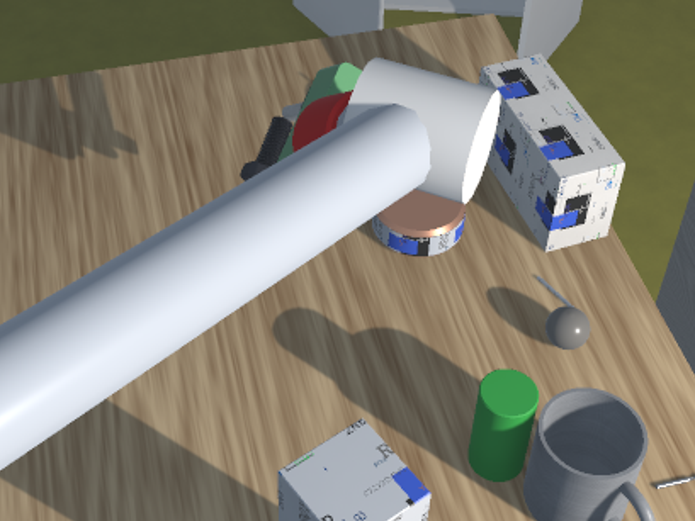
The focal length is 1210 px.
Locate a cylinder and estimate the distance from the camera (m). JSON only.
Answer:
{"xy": [502, 425], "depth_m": 0.910}

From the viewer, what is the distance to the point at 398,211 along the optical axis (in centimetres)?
110.9

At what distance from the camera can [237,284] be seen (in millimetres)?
678

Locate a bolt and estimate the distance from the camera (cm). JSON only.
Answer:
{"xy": [269, 148], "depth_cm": 106.2}

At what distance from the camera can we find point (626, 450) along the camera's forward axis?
940mm

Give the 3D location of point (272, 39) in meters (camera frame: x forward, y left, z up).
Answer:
(2.795, 0.174, 0.514)

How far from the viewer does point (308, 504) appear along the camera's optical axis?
0.75 meters

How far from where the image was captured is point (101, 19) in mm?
2832

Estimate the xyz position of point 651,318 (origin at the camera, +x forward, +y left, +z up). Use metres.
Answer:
(1.081, -0.263, -0.049)

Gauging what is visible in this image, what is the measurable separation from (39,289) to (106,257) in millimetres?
68

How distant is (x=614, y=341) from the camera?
41.84 inches

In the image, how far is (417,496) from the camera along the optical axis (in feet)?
2.47

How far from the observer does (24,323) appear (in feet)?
1.98
